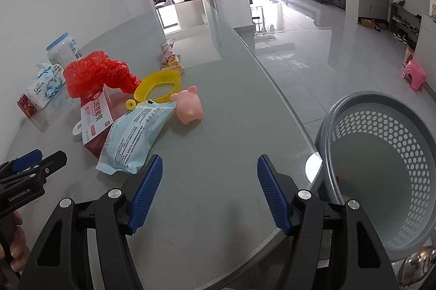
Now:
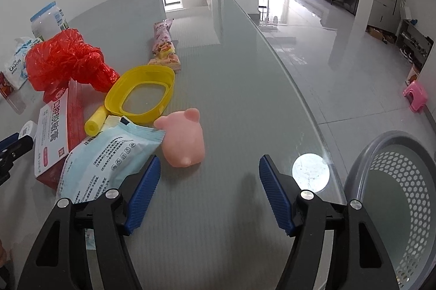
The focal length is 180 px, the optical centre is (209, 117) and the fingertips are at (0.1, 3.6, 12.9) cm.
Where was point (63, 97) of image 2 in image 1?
[100, 96]
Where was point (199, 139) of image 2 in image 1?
[197, 102]
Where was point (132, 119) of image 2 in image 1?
[154, 100]
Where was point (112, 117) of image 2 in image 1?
[141, 103]
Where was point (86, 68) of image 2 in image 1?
[117, 75]
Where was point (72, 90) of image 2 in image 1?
[106, 93]
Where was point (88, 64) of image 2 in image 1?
[119, 73]
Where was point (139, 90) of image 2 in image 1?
[156, 88]
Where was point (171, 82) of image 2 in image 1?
[178, 79]
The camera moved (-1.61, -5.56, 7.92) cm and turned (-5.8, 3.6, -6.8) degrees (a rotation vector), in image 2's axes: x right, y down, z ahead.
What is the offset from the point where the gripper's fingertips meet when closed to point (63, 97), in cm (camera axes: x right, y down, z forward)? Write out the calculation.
In image 1: (100, 96)
Lens distortion: significant, but it mostly cancels in the depth
Without the rotation = (100, 96) rotated by (5.8, -3.6, 6.8) degrees = (86, 62)
Disparity in y = 62 − 97 = -35 px
Pixels from centre = 62 − 117 = -55 px
Depth = (focal length × move down − pixels from centre × move ahead) / disparity = (180 × (-5.56) − (-55) × 7.92) / (-35) = (-1000.8 − (-435.6)) / (-35) = -565.2 / (-35) = 16.1 cm
Right of the camera ≈ -17.5 cm
Down from the camera ≈ -2.4 cm
From the fingertips = (right, down, depth) − fingertips = (-17.5, -2.4, 16.1) − (0.1, 3.6, 12.9) = (-17.6, -6.0, 3.2) cm
Would closing now pinch that exact spot? no
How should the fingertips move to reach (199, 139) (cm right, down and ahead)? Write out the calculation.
In image 1: (197, 102)
Lens distortion: small
Without the rotation = (197, 102) rotated by (5.8, -3.6, 6.8) degrees = (188, 81)
Disparity in y = 81 − 139 = -58 px
Pixels from centre = 81 − 117 = -36 px
Depth = (focal length × move down − pixels from centre × move ahead) / disparity = (180 × (-5.56) − (-36) × 7.92) / (-58) = (-1000.8 − (-285.12)) / (-58) = -715.68 / (-58) = 12.3 cm
Right of the camera = (x − centre x) × depth / focal length = (199 − 209) × 12.3 / 180 = -0.7 cm
Down from the camera = (y − centre y) × depth / focal length = (139 − 117) × 12.3 / 180 = 1.5 cm
From the fingertips = (right, down, depth) − fingertips = (-0.7, 1.5, 12.3) − (0.1, 3.6, 12.9) = (-0.8, -2.1, -0.6) cm
Would closing now pinch that exact spot? no
